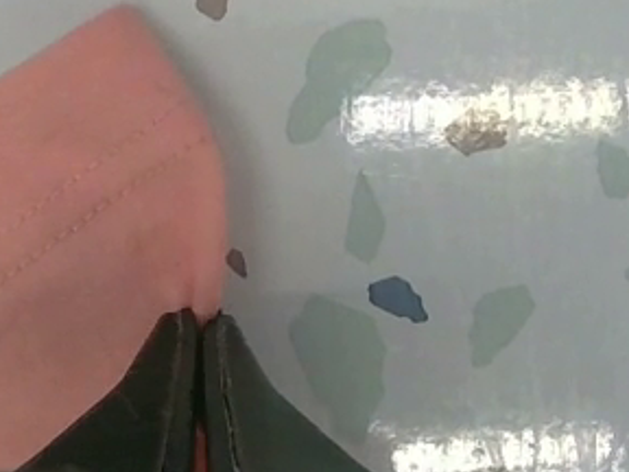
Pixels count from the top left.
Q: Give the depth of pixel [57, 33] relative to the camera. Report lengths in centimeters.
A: about 14.3cm
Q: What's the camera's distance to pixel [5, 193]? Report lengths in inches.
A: about 5.7in
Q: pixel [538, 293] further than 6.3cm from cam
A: yep
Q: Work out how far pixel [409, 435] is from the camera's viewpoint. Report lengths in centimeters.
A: about 15.8cm
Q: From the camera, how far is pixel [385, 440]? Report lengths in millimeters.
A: about 157mm
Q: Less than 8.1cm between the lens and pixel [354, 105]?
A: nope
